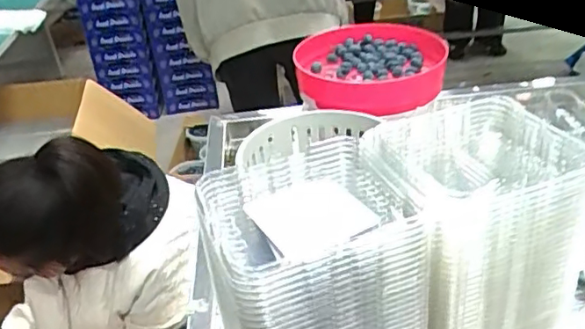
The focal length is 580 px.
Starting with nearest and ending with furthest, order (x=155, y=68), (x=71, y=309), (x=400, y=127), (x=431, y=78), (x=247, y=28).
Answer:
(x=400, y=127)
(x=431, y=78)
(x=71, y=309)
(x=247, y=28)
(x=155, y=68)

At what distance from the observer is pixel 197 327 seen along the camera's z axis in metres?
0.532

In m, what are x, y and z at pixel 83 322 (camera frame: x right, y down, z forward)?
(-0.387, 0.291, 1.074)

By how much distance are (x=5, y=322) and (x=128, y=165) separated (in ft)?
1.510

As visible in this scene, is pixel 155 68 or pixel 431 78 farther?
pixel 155 68

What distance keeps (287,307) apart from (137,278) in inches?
29.96

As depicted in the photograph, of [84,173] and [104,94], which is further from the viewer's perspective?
[104,94]

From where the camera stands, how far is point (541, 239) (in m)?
0.389

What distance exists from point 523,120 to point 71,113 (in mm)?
1455

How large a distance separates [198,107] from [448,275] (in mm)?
2311

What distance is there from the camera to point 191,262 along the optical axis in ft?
3.465

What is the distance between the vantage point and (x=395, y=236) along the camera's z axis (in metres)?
0.340

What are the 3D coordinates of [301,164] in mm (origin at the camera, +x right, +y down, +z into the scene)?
(7, 0, 427)

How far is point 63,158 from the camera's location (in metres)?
0.861

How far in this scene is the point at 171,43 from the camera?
233.7cm

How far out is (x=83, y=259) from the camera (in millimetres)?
1011

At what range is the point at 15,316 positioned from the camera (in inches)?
47.68

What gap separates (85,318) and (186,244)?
225mm

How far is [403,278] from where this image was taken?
0.357 m

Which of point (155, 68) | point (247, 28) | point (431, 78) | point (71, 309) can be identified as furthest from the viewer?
point (155, 68)

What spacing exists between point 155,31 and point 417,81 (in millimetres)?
1833

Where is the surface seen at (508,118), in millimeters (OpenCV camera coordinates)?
(169, -36, 455)

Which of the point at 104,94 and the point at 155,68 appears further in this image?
the point at 155,68
